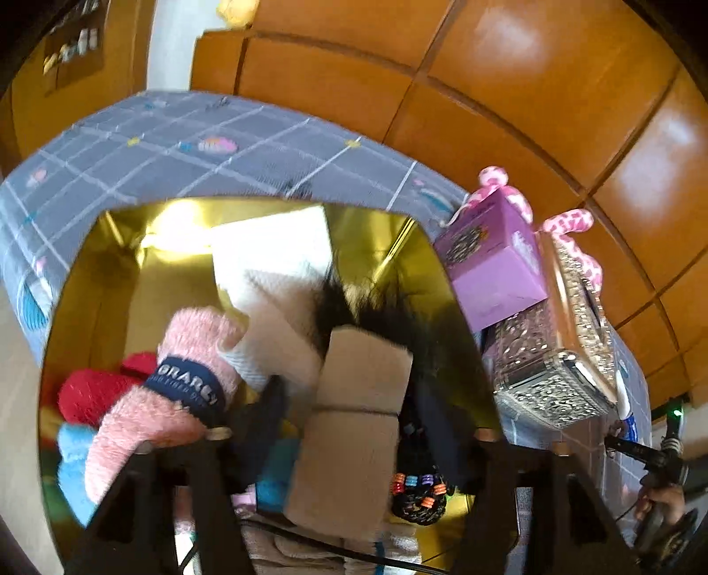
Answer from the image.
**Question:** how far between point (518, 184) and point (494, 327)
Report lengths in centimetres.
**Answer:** approximately 36.1 cm

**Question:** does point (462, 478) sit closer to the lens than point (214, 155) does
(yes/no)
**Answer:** yes

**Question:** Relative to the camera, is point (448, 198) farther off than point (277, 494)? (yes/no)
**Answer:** yes

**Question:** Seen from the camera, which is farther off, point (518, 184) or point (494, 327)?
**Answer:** point (518, 184)

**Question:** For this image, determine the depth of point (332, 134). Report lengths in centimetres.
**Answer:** approximately 39.3 cm

